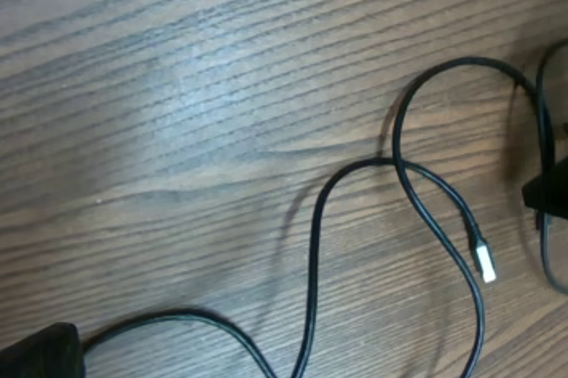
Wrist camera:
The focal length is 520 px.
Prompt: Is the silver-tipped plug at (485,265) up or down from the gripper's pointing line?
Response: down

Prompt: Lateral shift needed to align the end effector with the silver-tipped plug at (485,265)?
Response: 3.7 in right

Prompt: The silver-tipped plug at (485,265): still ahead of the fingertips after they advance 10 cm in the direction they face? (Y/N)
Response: Y

